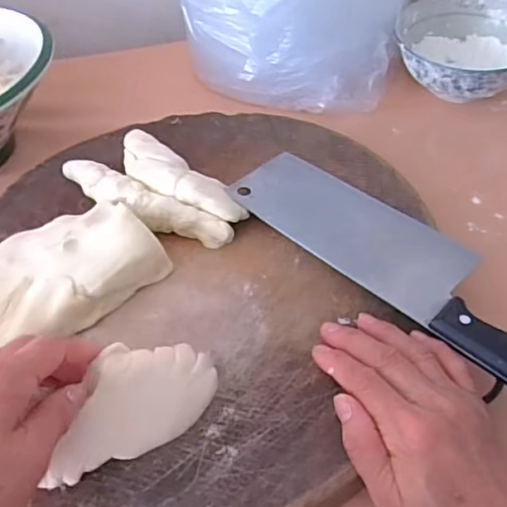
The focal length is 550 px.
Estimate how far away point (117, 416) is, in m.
0.288
